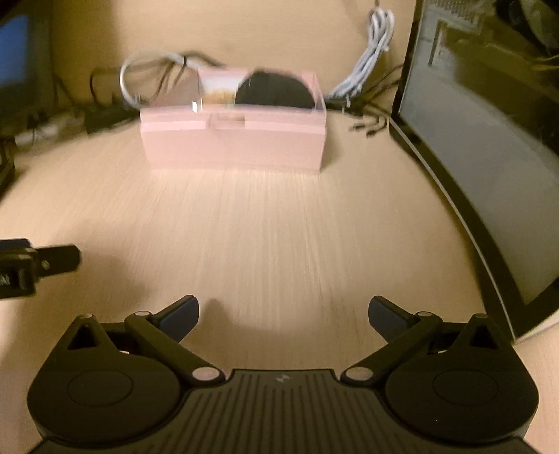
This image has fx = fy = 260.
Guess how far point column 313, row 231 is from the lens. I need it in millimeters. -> about 213 millimeters
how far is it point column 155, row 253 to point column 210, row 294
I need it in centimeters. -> about 6.1 centimeters
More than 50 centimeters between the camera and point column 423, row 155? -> no
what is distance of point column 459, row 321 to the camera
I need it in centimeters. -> about 16.1 centimeters
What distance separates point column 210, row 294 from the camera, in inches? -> about 6.6 inches
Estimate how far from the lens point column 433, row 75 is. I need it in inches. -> about 9.4 inches
